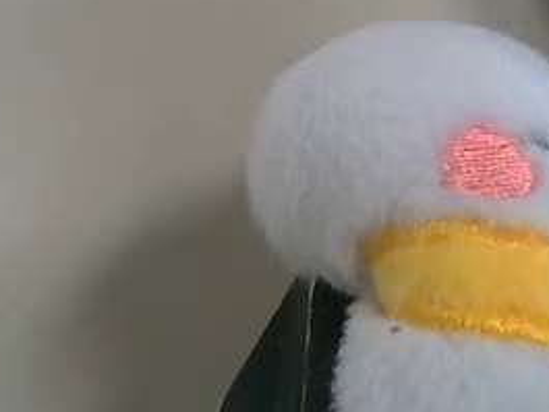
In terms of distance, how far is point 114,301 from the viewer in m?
0.12

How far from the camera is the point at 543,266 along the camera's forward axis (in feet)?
0.21

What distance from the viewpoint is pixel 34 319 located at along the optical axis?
11.8 centimetres

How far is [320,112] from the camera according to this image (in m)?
0.07

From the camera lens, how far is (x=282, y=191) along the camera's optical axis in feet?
0.25

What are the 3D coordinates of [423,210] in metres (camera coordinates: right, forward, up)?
(0.012, 0.066, 0.000)

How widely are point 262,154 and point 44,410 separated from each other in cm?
5.4

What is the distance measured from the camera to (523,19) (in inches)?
5.18

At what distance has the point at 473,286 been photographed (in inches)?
2.45

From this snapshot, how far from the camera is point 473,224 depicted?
0.210 feet

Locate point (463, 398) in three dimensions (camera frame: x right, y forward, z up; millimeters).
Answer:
(14, 59, -14)

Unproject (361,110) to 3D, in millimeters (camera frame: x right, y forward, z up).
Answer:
(8, 73, 9)

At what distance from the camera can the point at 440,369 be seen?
0.06m

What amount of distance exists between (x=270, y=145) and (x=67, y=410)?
5.4 centimetres
